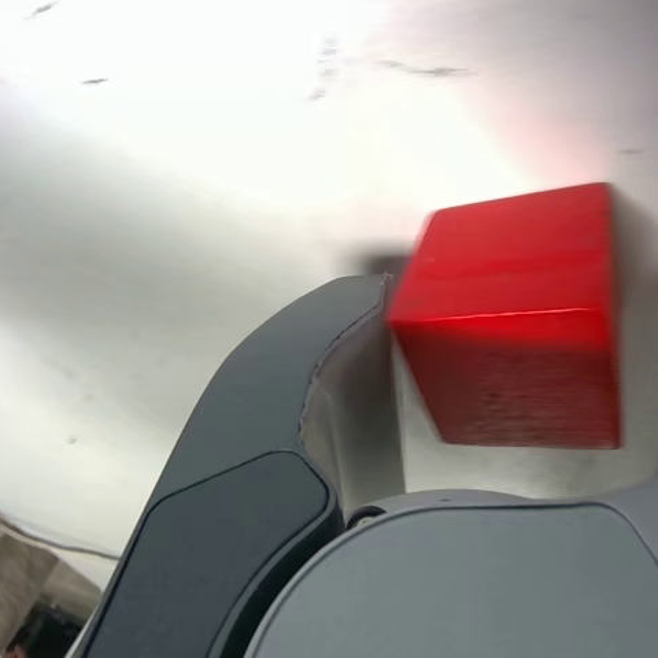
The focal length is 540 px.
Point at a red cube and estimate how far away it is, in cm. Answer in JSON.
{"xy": [502, 318], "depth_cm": 9.4}
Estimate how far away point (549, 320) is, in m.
0.09
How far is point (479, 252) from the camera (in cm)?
10.9
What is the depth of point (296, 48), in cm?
11.1
